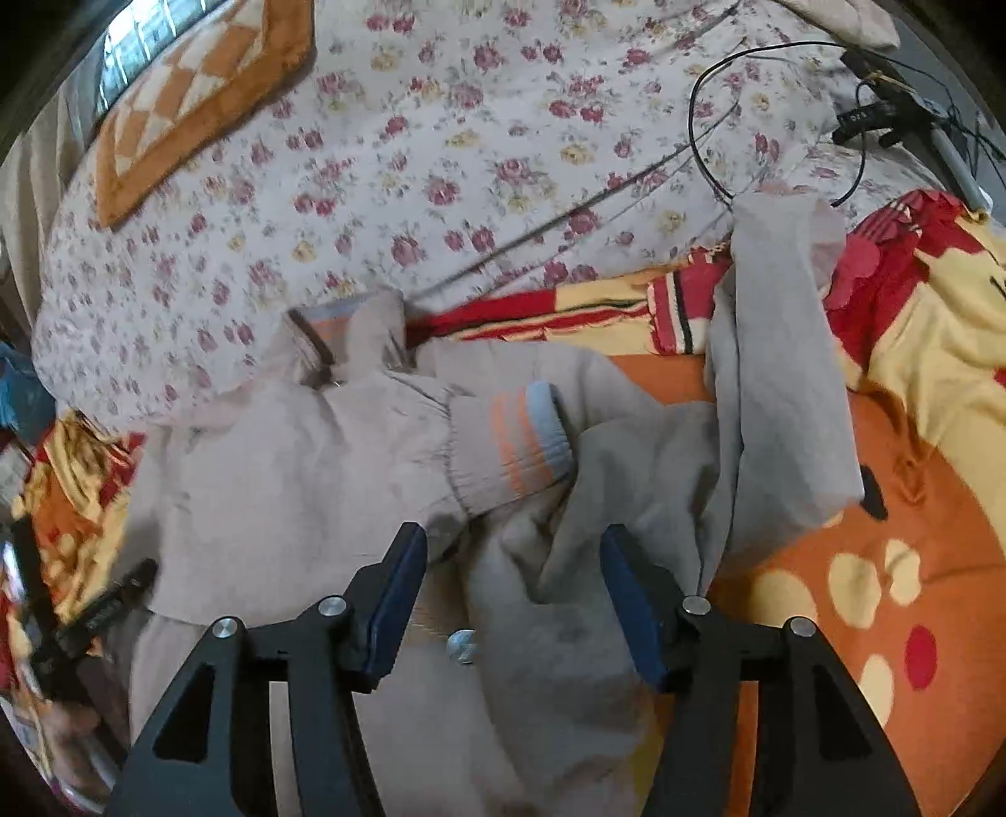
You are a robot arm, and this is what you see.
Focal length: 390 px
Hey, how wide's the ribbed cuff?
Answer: 5.1 cm.
